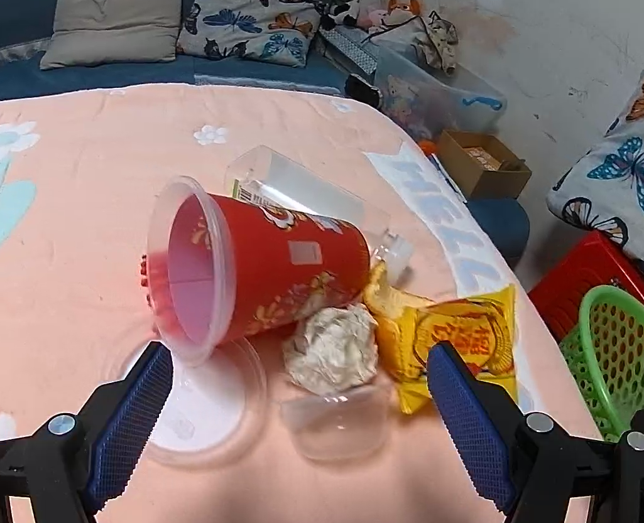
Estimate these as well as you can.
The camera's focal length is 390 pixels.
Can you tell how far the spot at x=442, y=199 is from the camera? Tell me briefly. It's about 43.6 cm away.
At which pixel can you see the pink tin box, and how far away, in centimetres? I don't see any pink tin box in this image.
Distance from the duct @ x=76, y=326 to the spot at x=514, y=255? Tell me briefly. I can't see the duct here.
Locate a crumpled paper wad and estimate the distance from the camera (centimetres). x=333, y=348, 19.8 cm
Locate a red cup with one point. x=263, y=272
